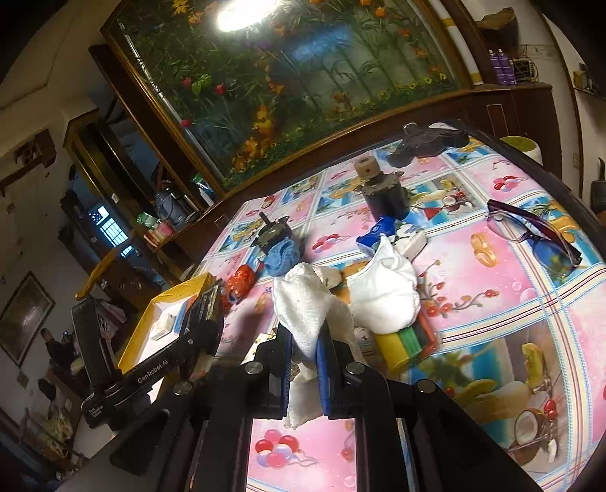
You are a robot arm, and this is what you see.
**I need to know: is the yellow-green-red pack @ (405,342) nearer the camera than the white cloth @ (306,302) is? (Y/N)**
N.

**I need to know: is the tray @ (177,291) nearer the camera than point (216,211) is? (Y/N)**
Y.

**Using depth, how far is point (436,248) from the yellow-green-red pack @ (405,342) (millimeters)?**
Somewhere around 133 mm.

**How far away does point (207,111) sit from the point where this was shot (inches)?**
About 50.0 in from the camera.

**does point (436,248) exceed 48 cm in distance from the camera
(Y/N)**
N.

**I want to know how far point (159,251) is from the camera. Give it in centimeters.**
205.2 cm, roughly.

